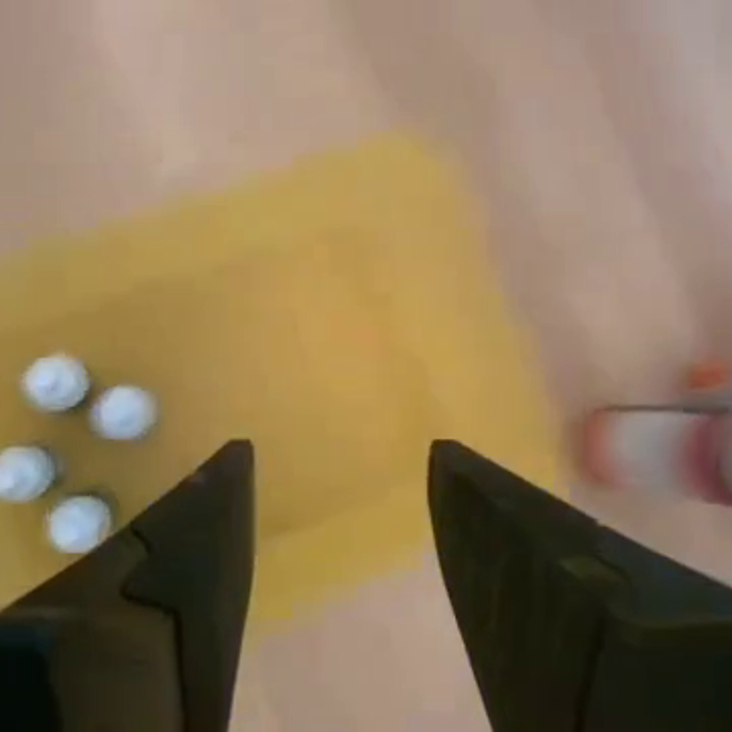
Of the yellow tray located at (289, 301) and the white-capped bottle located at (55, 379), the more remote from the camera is the yellow tray.
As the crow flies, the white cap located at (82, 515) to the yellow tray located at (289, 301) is 11.3 cm.
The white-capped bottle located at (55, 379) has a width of 2.0 cm.
